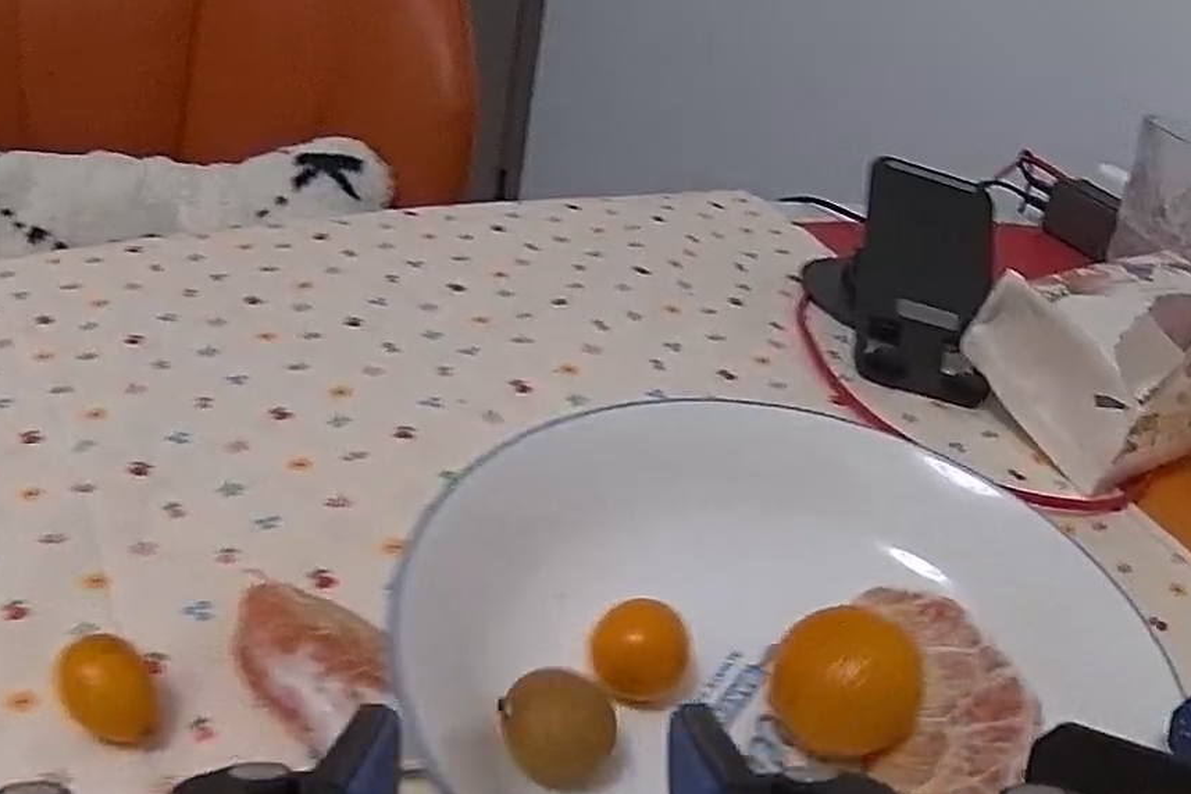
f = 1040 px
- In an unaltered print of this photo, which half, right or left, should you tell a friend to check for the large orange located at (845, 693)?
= right
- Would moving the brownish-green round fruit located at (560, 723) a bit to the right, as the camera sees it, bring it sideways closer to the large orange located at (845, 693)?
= yes
